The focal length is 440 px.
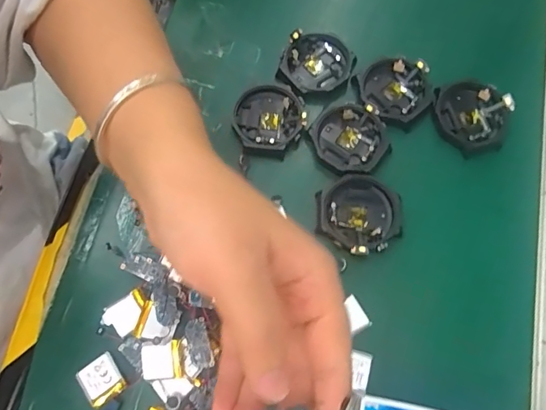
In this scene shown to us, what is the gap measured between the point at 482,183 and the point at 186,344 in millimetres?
224

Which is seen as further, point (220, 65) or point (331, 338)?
point (220, 65)

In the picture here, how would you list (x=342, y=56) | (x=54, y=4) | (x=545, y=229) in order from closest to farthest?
(x=54, y=4) → (x=545, y=229) → (x=342, y=56)

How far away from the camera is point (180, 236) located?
6.64 inches

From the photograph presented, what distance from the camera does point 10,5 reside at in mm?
249

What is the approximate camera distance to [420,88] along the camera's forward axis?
0.309 m

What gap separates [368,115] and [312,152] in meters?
0.046

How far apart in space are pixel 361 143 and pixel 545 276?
0.144 metres

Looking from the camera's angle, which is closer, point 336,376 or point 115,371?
point 336,376

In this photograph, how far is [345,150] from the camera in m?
0.299

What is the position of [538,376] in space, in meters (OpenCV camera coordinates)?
(0.154, 0.099, 0.254)

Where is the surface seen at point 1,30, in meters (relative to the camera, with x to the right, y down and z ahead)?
(-0.156, -0.100, 0.252)

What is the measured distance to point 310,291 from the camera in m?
0.180

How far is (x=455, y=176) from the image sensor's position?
30.9 centimetres

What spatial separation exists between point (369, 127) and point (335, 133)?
0.023 metres

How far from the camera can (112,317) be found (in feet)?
0.849

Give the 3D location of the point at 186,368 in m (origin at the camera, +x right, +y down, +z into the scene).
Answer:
(-0.049, 0.093, 0.249)

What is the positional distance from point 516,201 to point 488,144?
43 millimetres

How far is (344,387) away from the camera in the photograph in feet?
0.596

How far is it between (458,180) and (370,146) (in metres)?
0.069

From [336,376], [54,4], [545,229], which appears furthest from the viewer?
[545,229]

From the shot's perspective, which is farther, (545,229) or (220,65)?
(220,65)

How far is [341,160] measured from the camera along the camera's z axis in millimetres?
295
